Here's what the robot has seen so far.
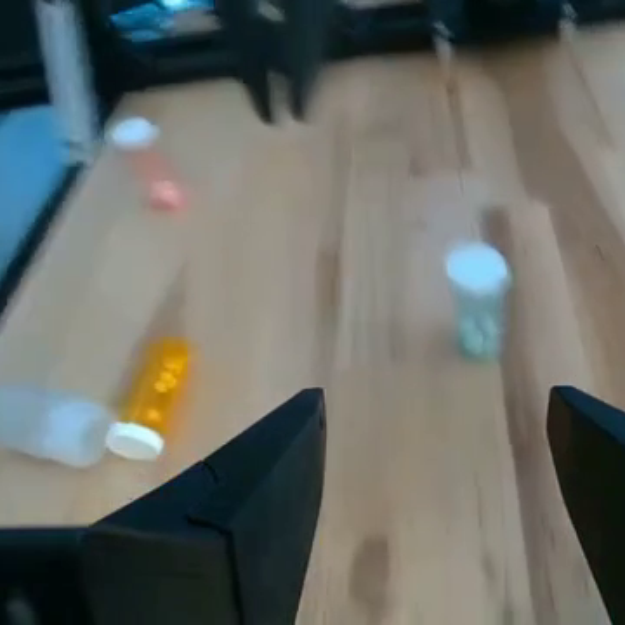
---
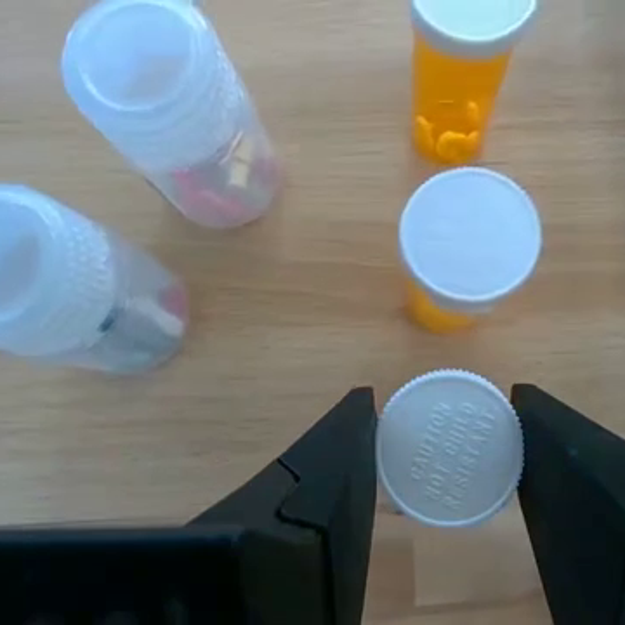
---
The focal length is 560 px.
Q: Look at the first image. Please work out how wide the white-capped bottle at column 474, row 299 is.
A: 0.9 inches
